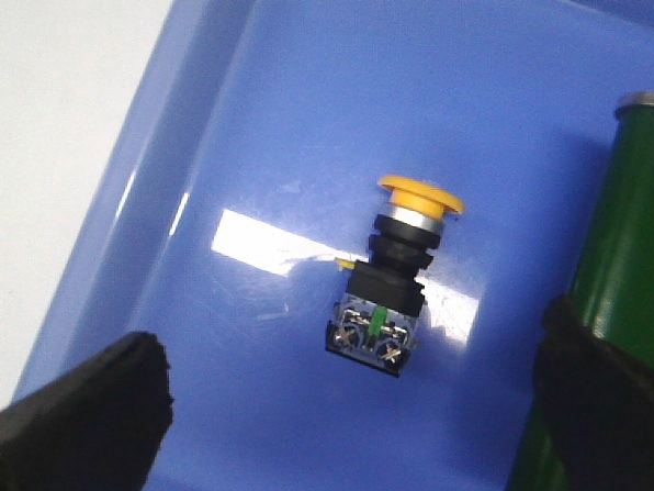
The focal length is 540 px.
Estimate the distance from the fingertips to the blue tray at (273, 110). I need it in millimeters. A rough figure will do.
163 mm
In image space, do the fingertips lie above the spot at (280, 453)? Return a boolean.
true
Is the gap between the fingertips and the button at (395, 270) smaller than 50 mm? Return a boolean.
false
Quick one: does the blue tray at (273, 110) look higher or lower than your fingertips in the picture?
higher
